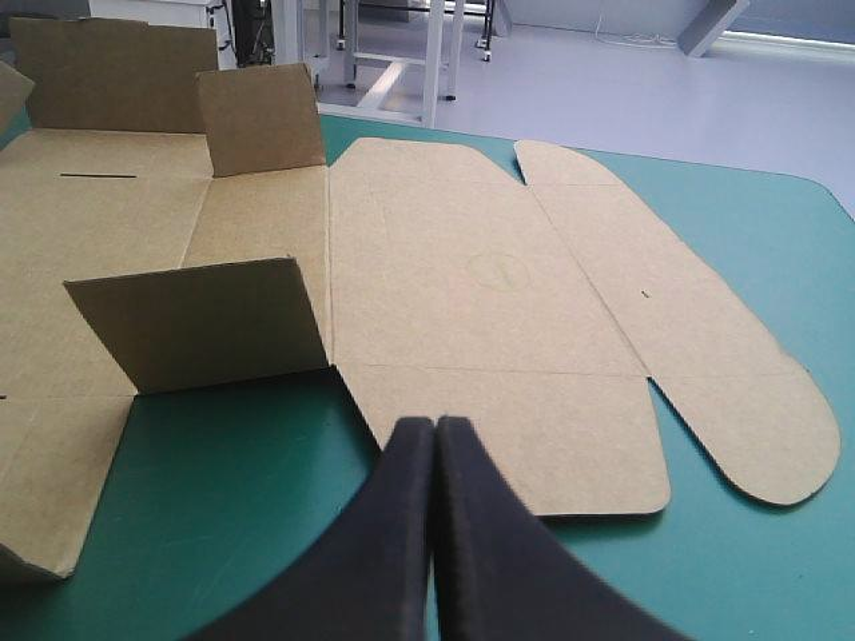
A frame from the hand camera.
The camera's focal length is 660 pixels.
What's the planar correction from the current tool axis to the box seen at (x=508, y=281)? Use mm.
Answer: Right: 55 mm; down: 83 mm.
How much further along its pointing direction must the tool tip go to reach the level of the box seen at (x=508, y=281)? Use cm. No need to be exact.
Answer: 33 cm.
